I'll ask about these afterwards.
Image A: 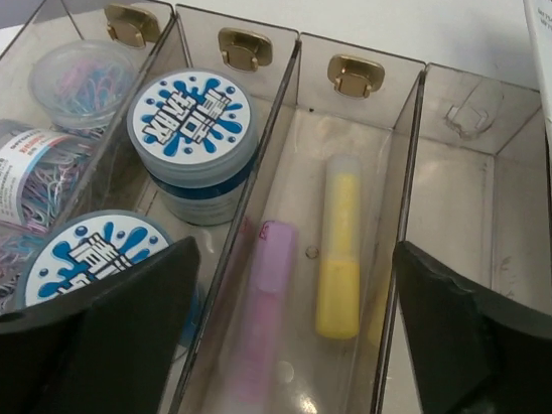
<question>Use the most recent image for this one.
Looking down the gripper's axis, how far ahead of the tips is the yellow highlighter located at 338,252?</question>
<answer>1.8 in</answer>
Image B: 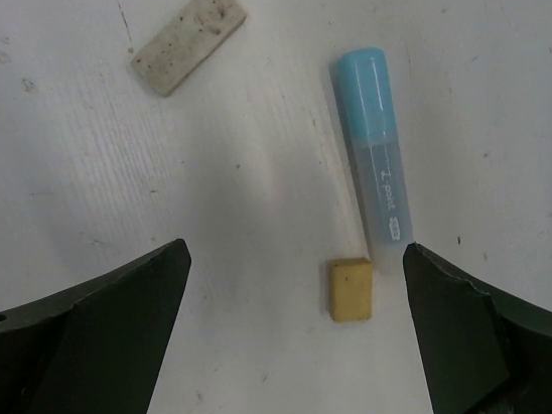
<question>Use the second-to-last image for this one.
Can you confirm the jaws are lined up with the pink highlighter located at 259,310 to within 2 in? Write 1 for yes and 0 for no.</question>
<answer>0</answer>
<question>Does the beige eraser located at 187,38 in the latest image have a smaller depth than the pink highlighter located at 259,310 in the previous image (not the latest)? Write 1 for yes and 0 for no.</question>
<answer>1</answer>
